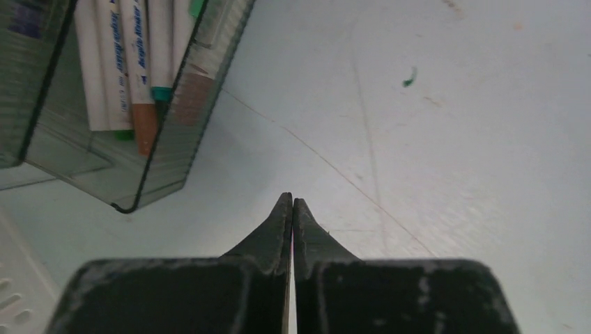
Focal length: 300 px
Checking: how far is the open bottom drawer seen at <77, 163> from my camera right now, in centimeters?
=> Close to 17.7cm.
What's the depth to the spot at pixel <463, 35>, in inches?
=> Its depth is about 6.6in.
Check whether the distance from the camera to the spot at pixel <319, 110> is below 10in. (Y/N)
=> Y
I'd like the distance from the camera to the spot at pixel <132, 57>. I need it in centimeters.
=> It's about 16.8cm away.
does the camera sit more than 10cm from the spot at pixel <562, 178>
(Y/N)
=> Y
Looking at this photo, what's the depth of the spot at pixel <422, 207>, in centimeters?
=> The spot at pixel <422, 207> sits about 18.5cm away.
